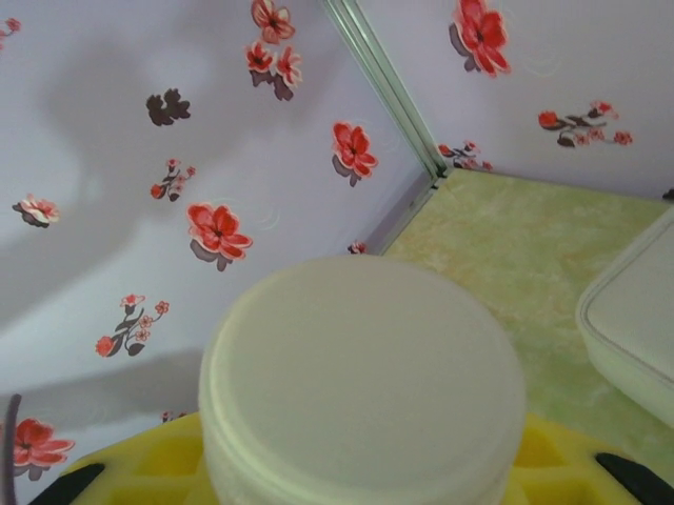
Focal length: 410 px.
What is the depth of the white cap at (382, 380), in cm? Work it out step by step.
Actual size ~ 4.6 cm
Edges: (201, 380), (522, 380)
Size in the image = 522 - 201 = 321 px
Distance = focal length * actual size / size in the image = 410 * 4.6 / 321 = 5.9 cm
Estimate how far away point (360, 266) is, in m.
0.076
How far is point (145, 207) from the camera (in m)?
0.575
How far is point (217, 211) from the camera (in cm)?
63.1
